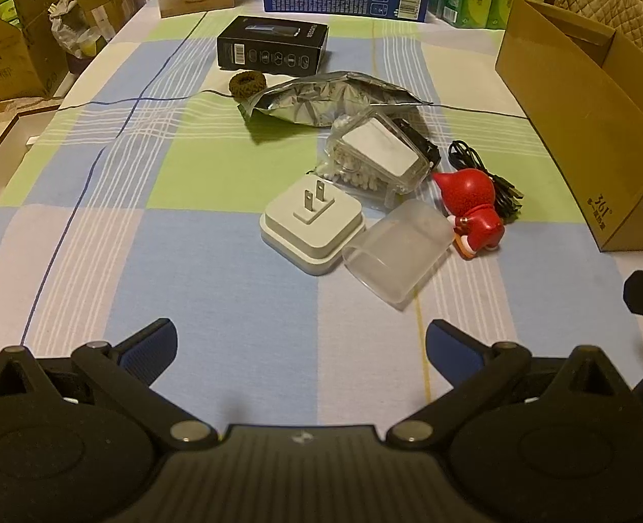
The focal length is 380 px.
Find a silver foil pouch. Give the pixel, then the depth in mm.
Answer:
[327, 99], 341 mm

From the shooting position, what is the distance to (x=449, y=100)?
41.8 cm

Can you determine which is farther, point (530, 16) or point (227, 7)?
point (227, 7)

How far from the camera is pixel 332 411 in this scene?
0.724 feet

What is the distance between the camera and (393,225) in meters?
0.271

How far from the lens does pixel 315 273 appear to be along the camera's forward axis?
27.0cm

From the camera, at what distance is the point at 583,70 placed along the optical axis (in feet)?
0.927

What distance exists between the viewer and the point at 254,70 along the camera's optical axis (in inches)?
16.54

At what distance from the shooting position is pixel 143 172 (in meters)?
0.323

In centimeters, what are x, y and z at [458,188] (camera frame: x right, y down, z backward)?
(10.9, -5.6, -28.4)

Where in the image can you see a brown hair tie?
[246, 83]

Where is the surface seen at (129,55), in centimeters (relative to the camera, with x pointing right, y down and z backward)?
(-28.0, -29.8, -44.7)

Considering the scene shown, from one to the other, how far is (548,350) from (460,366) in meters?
0.184

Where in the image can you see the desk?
(191, 264)

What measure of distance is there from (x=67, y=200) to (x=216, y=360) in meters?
0.218

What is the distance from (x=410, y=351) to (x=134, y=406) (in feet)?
0.675

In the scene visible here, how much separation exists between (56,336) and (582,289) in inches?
16.77

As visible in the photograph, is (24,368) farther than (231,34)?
No

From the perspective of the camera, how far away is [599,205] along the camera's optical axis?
296 mm

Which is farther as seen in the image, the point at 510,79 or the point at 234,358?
the point at 510,79
